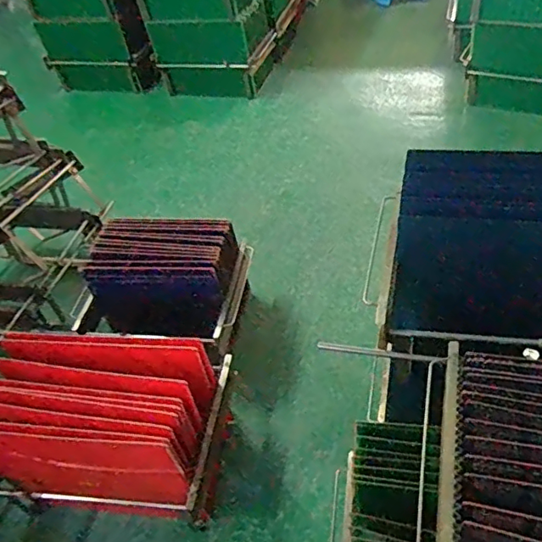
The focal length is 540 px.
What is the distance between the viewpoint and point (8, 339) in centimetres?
150.2

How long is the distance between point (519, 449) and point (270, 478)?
0.874 meters

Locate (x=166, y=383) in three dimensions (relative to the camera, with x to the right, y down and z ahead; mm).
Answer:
(-247, 270, 1302)

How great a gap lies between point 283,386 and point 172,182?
1.385 meters

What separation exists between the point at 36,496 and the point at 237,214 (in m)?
1.375

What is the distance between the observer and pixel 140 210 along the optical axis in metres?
2.648

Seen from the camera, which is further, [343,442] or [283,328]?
[283,328]

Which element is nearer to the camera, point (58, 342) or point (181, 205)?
point (58, 342)

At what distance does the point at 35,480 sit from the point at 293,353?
0.824 metres

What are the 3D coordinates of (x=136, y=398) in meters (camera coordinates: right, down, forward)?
(-0.320, 0.307, 1.315)

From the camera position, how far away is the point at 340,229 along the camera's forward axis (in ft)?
7.356

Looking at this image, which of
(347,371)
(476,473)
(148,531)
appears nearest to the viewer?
(476,473)

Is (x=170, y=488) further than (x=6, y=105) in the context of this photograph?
No

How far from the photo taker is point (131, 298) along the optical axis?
5.763 feet

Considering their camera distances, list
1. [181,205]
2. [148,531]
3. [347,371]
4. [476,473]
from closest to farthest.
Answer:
[476,473], [148,531], [347,371], [181,205]

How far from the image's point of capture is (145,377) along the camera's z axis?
131.4cm

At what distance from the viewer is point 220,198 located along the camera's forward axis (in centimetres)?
253.5

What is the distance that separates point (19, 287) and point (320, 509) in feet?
4.672

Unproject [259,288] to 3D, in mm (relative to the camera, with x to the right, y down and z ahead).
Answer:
(-39, 68, 2043)

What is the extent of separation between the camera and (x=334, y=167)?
2624 mm

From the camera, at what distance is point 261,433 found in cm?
160.7

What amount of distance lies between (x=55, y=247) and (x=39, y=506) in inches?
51.15

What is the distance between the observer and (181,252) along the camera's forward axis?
1.749 m
